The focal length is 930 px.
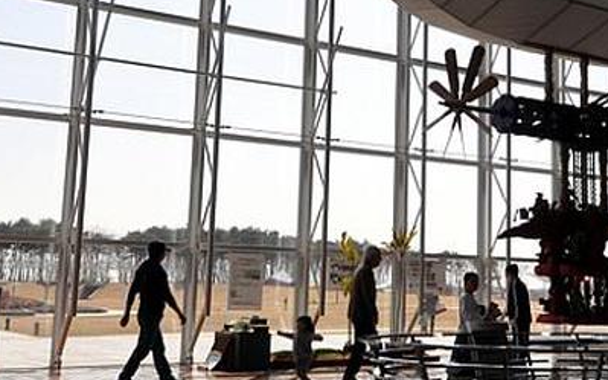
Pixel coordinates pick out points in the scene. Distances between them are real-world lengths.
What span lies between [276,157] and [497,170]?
401cm

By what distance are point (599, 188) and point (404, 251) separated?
607 centimetres

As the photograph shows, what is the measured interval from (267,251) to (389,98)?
10.9ft

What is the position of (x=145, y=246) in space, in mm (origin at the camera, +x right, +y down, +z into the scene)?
(-2224, 797, 13931)

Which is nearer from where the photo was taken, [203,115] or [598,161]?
[598,161]

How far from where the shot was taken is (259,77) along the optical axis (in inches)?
581

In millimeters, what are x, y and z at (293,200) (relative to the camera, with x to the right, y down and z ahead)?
(-143, 160, 14744)

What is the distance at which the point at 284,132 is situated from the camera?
14774 millimetres

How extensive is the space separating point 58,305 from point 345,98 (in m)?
5.33

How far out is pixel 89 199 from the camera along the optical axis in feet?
44.9

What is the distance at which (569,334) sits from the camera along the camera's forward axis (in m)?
10.6

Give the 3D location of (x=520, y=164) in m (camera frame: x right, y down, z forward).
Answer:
(3.84, -0.46, 16.21)

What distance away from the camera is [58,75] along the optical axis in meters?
13.6

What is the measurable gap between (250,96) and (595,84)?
8838mm

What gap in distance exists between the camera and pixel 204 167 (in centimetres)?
1416

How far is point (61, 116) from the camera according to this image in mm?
13561

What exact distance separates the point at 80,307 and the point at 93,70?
328cm

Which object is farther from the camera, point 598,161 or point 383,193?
point 383,193

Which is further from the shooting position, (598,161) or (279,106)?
(279,106)

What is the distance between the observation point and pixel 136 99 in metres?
14.0

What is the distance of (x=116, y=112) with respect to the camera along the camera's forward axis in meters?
13.9
